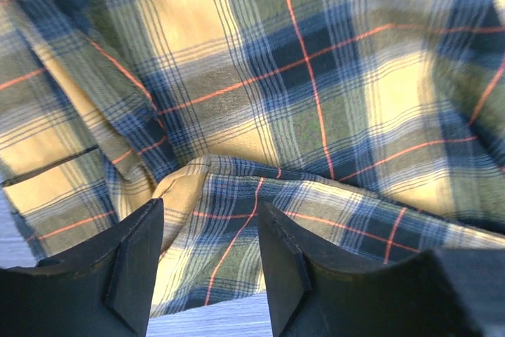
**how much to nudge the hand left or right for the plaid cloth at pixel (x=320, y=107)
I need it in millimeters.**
Maybe 80 millimeters to the right.

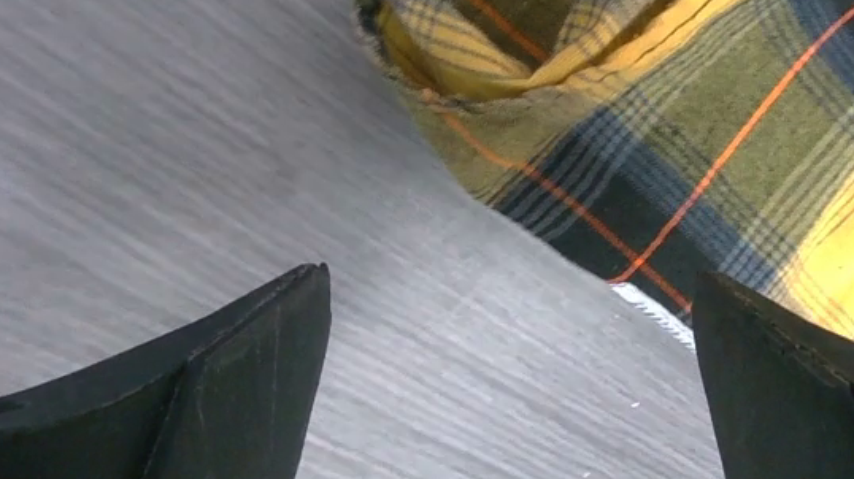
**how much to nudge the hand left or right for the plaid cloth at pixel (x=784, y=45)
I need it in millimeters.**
Maybe 73 millimeters to the right.

